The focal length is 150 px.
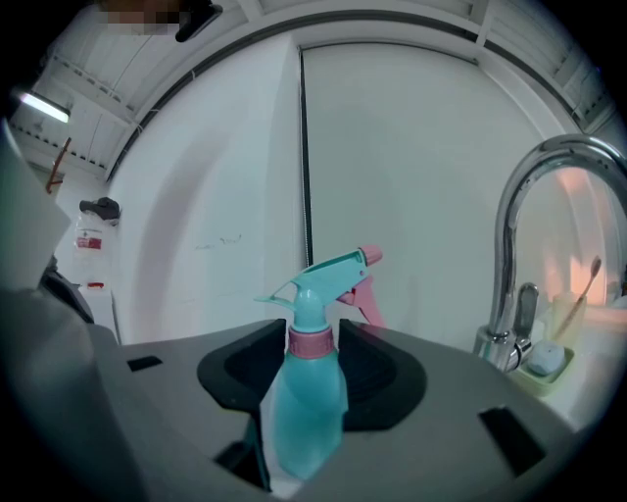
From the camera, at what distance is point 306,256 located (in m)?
0.350

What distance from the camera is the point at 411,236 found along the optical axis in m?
0.300

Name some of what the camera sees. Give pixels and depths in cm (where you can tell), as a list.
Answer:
- pink trigger (364, 299): 10.7 cm
- pink collar (312, 342): 8.8 cm
- chrome faucet (502, 266)
- spray bottle (306, 393)

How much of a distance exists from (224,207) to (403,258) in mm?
370

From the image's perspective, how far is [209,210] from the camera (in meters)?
0.239

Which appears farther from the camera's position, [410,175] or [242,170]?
[410,175]

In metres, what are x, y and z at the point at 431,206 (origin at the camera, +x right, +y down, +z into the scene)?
(0.287, -0.102, 0.299)

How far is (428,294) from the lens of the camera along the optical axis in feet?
0.898

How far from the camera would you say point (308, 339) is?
0.291ft

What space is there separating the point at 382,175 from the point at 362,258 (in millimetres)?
330

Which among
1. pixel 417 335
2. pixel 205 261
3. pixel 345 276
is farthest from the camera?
pixel 417 335

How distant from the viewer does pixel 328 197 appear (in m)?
0.353

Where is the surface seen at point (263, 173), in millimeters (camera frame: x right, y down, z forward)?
(-84, -123, 221)

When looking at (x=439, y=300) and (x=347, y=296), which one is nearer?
(x=347, y=296)

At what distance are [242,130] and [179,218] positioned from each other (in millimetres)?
240

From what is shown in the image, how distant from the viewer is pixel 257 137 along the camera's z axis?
0.241 metres

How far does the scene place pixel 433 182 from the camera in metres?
0.305

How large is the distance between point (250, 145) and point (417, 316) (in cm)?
49.8
